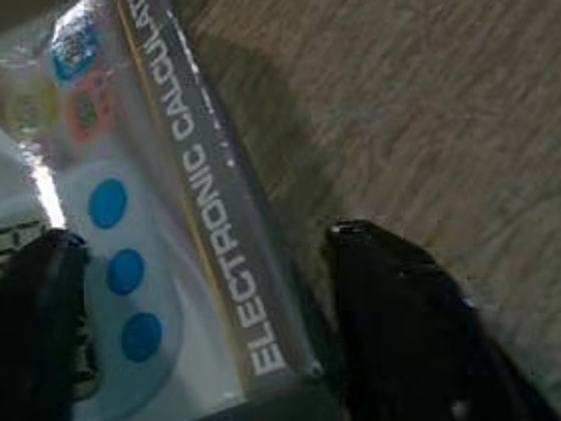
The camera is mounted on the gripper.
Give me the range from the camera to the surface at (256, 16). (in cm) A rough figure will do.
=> About 14 cm.
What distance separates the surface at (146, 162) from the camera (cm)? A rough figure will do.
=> Depth: 12 cm.
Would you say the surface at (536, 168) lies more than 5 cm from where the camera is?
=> yes
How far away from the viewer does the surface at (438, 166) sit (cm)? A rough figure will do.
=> Estimated at 13 cm.
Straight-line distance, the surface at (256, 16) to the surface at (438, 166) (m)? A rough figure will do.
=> It comes to 0.04 m.
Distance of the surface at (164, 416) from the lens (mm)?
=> About 101 mm from the camera.
